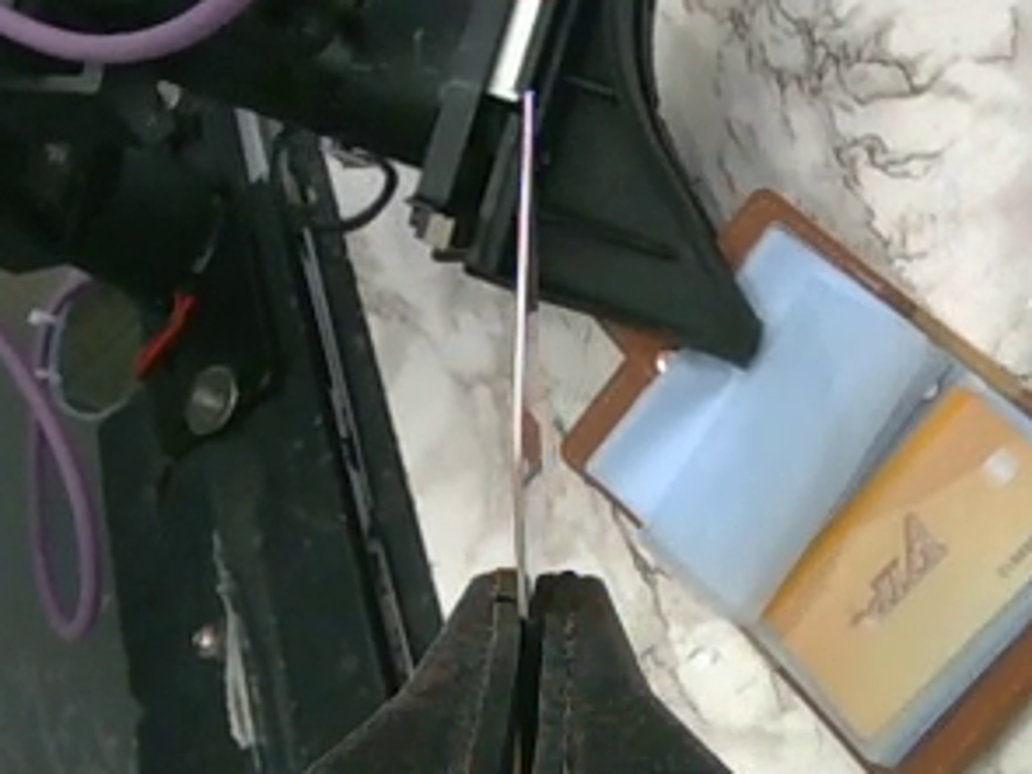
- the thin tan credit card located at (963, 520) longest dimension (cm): 8
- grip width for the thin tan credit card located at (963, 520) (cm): 5
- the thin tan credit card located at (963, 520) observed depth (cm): 36
